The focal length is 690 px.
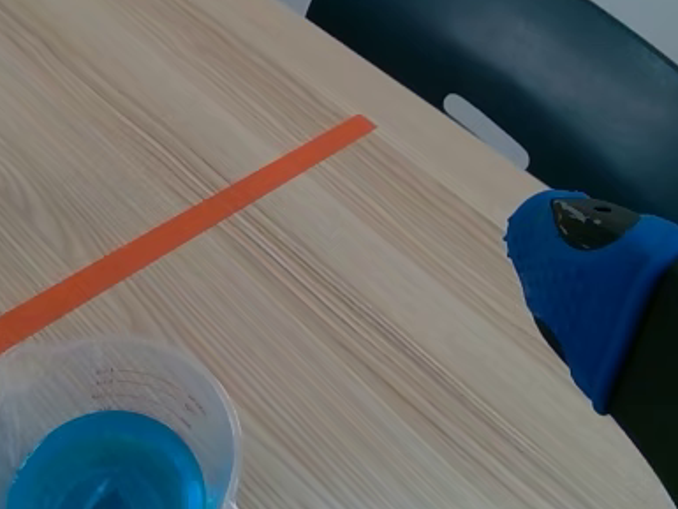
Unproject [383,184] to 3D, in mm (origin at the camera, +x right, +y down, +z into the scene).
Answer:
(31, -51, 496)

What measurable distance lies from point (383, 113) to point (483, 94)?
0.497 feet

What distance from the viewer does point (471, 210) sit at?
19.71 inches

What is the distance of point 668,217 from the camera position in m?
0.556

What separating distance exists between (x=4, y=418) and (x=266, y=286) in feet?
0.614

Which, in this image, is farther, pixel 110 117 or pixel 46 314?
pixel 110 117

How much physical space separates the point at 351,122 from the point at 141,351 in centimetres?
30.8

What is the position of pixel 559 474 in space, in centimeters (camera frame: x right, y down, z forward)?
(11.7, 11.7, 38.6)

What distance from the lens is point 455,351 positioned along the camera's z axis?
0.421m

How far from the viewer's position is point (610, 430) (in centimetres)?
41.2

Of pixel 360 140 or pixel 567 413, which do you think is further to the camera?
pixel 360 140

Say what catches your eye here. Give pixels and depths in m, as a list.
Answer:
- wooden table (164, 41): 0.541 m
- dark chair (525, 69): 0.622 m

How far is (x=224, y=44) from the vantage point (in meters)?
0.557

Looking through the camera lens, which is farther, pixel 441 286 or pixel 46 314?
pixel 441 286

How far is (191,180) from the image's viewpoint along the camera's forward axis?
453mm

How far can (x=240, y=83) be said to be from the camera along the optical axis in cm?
52.9

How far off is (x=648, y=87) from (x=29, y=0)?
20.23 inches

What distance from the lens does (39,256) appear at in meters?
0.387
